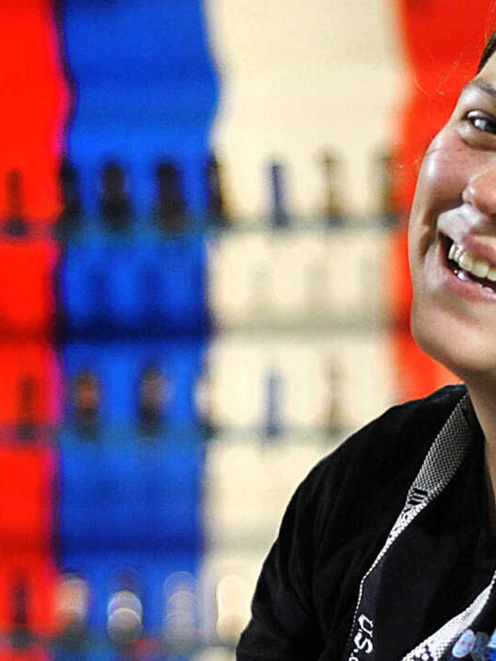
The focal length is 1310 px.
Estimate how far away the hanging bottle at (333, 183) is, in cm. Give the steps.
Edges: (330, 150), (335, 225)
Physical size ≈ 17.2 cm
Apparent size = √((335 − 330)² + (225 − 150)²) = 75 px
Depth = focal length × physical size / apparent size = 1310 × 17.2 / 75 = 300.4 cm
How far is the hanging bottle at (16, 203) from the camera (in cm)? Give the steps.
Edges: (16, 170), (16, 236)
Physical size ≈ 15.7 cm
Apparent size = 236 − 170 = 66 px
Depth = focal length × physical size / apparent size = 1310 × 15.7 / 66 = 311.6 cm
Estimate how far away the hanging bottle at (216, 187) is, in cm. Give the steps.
Edges: (209, 158), (219, 227)
Physical size ≈ 16.0 cm
Apparent size = √((219 − 209)² + (227 − 158)²) = 70 px
Depth = focal length × physical size / apparent size = 1310 × 16.0 / 70 = 299.4 cm
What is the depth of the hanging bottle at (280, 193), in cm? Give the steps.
Edges: (274, 160), (281, 227)
Physical size ≈ 15.3 cm
Apparent size = √((281 − 274)² + (227 − 160)²) = 67 px
Depth = focal length × physical size / apparent size = 1310 × 15.3 / 67 = 299.1 cm
